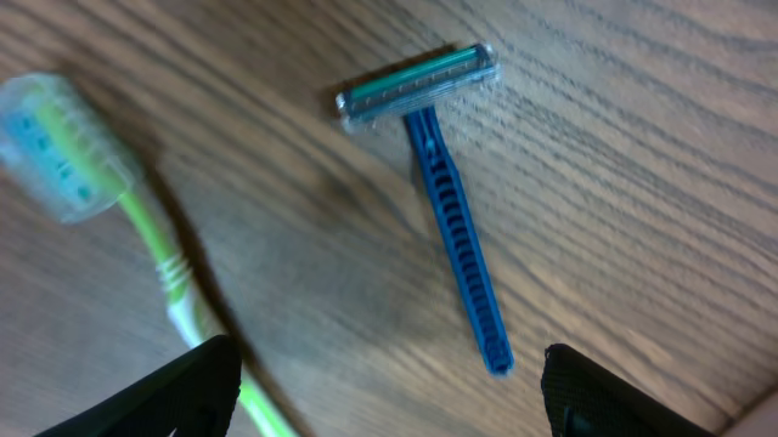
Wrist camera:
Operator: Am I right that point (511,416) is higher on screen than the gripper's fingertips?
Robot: No.
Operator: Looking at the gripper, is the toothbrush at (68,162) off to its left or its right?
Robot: Left.
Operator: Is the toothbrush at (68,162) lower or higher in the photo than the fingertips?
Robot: Higher.
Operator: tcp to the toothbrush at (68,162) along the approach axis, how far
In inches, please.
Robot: 1.2 inches.
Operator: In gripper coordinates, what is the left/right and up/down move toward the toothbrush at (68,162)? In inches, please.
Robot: Left 3.3 inches, up 1.6 inches.
